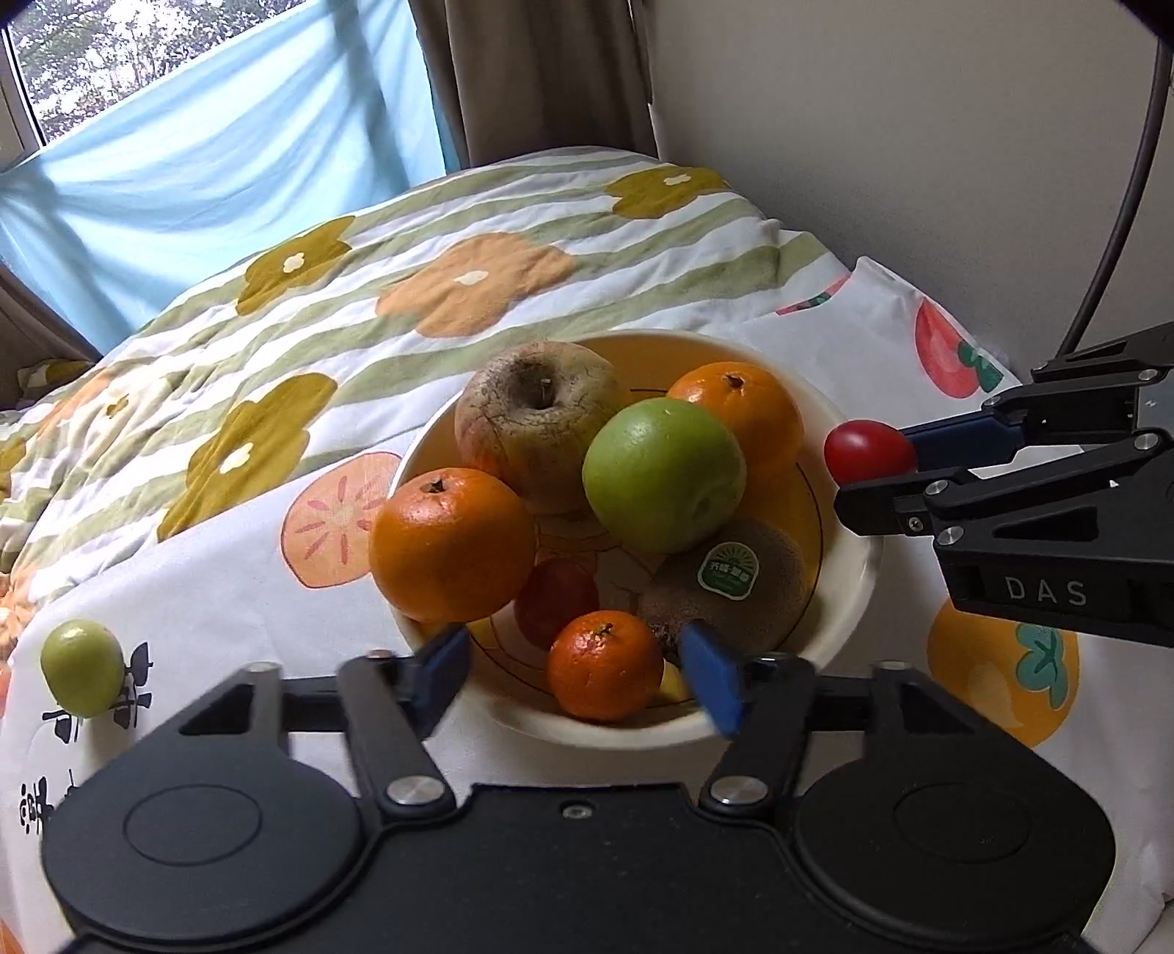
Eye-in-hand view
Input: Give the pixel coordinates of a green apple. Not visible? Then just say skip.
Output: <664, 473>
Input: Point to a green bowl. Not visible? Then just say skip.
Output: skip
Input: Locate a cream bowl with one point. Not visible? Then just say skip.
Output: <855, 613>
